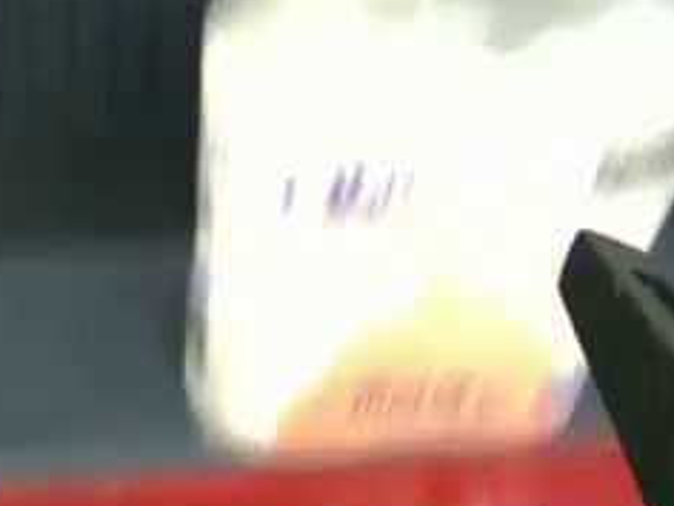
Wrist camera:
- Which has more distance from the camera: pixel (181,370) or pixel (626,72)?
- Pixel (181,370)
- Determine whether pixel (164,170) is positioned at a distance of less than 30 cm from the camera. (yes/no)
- No
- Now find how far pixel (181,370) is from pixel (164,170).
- About 14.2 cm
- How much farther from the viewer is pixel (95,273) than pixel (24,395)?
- About 6.6 cm
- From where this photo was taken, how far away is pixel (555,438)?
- About 37.4 cm
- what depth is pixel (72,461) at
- About 31.6 cm
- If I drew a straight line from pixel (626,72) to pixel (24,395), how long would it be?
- About 22.6 cm
